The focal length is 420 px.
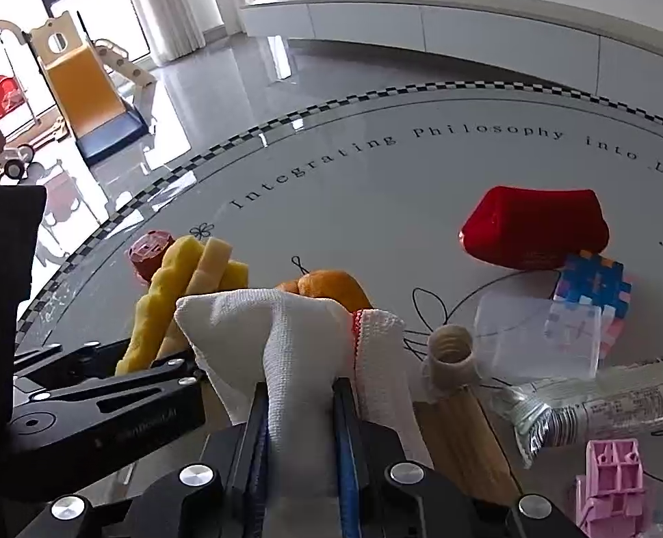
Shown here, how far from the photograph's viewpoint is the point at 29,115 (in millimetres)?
2151

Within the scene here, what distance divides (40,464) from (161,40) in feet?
11.552

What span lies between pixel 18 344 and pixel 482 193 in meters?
0.390

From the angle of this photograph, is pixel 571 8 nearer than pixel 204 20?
Yes

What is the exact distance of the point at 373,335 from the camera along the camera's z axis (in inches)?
5.06

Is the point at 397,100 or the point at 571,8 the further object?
the point at 571,8

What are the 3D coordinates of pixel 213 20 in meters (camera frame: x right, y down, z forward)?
(-0.932, -2.076, 2.947)

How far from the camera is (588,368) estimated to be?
168mm

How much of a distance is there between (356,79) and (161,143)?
0.880 meters

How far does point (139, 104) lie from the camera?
7.316ft

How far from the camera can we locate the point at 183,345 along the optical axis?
0.203 metres

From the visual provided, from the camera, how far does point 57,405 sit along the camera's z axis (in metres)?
0.130

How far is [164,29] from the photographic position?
2742 millimetres

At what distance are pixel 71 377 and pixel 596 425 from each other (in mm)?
259

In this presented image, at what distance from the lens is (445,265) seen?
0.837 feet

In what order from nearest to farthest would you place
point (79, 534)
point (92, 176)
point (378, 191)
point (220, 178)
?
point (79, 534) → point (378, 191) → point (220, 178) → point (92, 176)

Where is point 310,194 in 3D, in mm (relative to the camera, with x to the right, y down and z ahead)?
(-17, -60, 337)

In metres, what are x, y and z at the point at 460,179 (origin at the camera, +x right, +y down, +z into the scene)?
(0.102, -0.071, 0.317)

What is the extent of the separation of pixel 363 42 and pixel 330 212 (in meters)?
1.540

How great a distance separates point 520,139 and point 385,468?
353 mm

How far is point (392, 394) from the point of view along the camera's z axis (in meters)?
0.126

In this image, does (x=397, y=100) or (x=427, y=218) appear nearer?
(x=427, y=218)

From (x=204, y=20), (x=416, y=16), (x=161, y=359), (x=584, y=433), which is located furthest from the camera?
(x=204, y=20)
